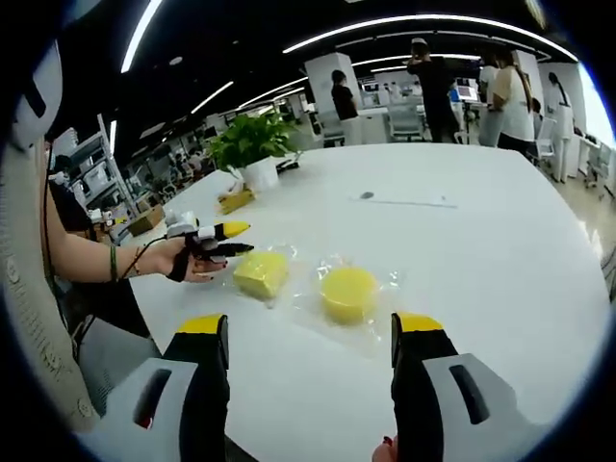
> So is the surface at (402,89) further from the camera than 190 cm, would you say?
yes
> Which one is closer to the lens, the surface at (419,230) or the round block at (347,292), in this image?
round block at (347,292)
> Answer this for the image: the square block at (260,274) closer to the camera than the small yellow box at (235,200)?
yes
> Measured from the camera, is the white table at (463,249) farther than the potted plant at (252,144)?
no
